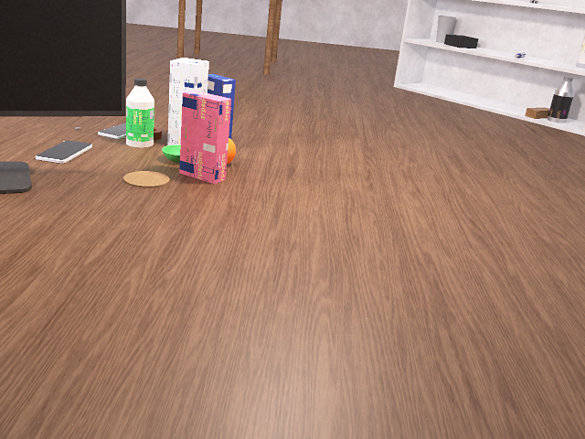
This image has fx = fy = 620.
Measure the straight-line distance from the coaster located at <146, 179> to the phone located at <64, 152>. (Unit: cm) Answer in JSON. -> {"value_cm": 24}
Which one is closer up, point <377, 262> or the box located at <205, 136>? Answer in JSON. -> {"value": "point <377, 262>"}
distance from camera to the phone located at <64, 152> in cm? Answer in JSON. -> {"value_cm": 137}
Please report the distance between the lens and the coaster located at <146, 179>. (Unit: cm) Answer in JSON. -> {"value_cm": 128}
